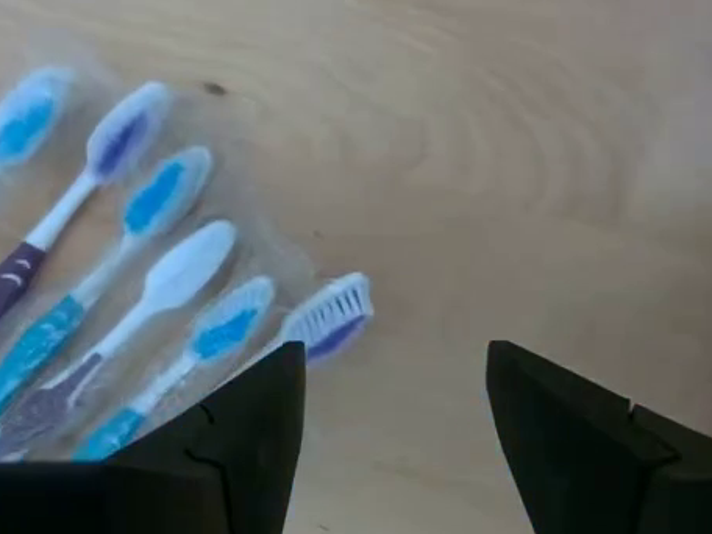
what is distance between pixel [286, 169] and pixel [308, 139]
Report lengths in millimeters. Answer: 11
What's the front-to-back distance from pixel [80, 506] to pixel [570, 347], relative to the camera (millimeters)? Answer: 128
How far from the camera would you say pixel [587, 486] is (millimeters)? Answer: 70
What is the depth value of pixel [286, 169] (millimeters)? Answer: 156
Pixel [7, 423] to pixel [80, 506], how far (millimeters)? Answer: 172
Give me the depth of pixel [14, 409]. Report lengths in millimeters. Answer: 169
Pixel [7, 423] — depth (millimeters)? Answer: 170
Estimate the camera's range to pixel [308, 139]. Report lengths in millimeters. Answer: 154
